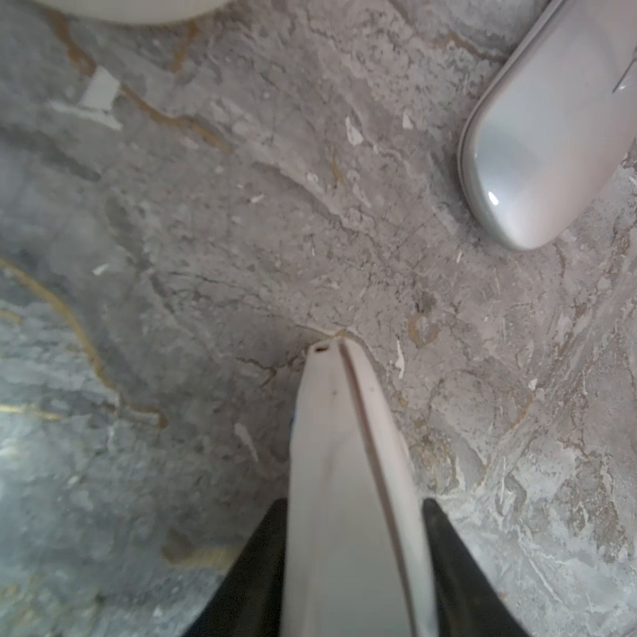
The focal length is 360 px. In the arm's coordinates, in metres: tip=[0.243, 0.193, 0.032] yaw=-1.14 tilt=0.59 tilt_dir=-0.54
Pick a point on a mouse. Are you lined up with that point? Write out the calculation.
Mouse: at (557, 115)
Going straight down, the gripper lands at: (323, 468)
Error right in the picture ≈ 0.069 m
Error up in the picture ≈ 0.106 m
Picture right, in the arm's axes = (cos(yaw), sin(yaw)) = (cos(-1.14), sin(-1.14)) = (0.418, -0.909)
Picture up, in the arm's axes = (-sin(yaw), cos(yaw)) = (0.909, 0.418)
Move = error right · picture right + error up · picture up = 0.069 · (0.418, -0.909) + 0.106 · (0.909, 0.418) = (0.125, -0.018) m
New position = tip + move = (0.243, 0.193) + (0.125, -0.018) = (0.368, 0.175) m
Length of the move = √(0.125² + (-0.018)²) = 0.126 m
Lined up (within 0.02 m)? 0.126 ≥ 0.02, so no
